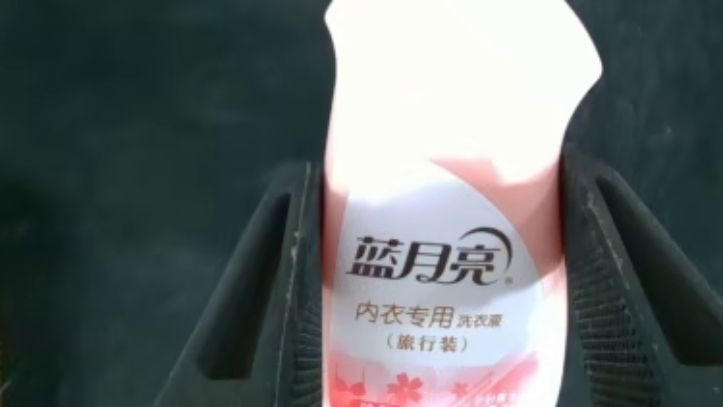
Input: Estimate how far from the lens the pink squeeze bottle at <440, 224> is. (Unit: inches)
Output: about 4.2 in
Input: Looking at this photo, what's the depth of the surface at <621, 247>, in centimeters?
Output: about 9.2 cm
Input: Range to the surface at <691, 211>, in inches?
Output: about 6.7 in
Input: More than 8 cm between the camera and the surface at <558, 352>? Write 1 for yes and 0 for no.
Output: 1
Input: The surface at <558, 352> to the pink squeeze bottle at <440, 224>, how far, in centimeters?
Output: about 3.6 cm
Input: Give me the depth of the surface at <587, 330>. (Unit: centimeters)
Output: about 10.4 cm
